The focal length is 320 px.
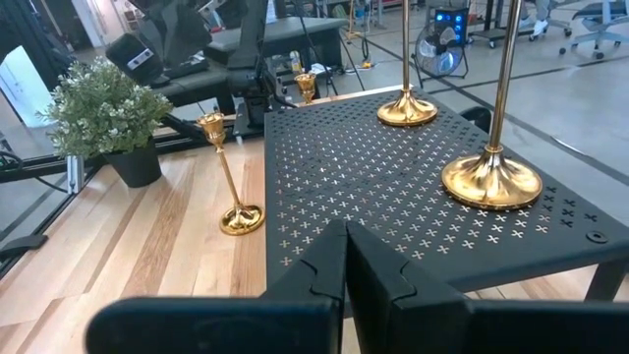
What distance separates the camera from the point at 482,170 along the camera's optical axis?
23.0 cm

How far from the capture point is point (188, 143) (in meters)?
0.714

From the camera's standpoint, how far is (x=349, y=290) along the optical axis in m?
0.089

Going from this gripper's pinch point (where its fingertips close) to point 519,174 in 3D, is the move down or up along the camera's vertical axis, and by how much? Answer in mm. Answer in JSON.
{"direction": "up", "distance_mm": 22}

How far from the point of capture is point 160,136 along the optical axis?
73.6 cm

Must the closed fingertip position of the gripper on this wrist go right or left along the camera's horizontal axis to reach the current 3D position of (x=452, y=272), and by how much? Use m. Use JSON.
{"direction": "right", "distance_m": 0.068}

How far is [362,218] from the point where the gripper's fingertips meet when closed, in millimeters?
126

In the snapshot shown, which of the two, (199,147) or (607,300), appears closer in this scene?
(607,300)

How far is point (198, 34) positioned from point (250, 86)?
24.8 centimetres

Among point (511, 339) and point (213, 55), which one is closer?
point (511, 339)

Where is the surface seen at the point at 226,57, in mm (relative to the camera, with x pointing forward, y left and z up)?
(1025, 285, 391)

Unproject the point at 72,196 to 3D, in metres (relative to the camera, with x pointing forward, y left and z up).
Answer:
(0.604, 0.464, -0.033)

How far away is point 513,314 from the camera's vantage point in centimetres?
3.4

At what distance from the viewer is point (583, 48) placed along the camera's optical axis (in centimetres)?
336.6

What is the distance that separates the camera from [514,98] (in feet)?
8.597

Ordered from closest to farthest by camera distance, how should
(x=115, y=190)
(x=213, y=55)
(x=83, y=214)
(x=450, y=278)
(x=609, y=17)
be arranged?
(x=450, y=278)
(x=83, y=214)
(x=115, y=190)
(x=213, y=55)
(x=609, y=17)

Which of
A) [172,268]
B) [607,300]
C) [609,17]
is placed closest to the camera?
[607,300]

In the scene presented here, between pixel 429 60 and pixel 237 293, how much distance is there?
3.442 metres

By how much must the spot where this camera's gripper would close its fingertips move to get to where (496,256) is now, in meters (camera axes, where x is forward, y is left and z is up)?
(0.077, -0.096, -0.027)

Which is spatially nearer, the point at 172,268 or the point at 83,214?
the point at 172,268

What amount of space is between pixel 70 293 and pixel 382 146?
16.55 inches

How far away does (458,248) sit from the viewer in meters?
0.195

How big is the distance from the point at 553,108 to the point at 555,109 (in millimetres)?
21

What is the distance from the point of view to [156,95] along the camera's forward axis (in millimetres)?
555

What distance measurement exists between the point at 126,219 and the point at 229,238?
0.658ft

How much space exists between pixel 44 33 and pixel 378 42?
4.826m

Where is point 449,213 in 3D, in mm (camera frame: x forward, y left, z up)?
(223, -94, -25)
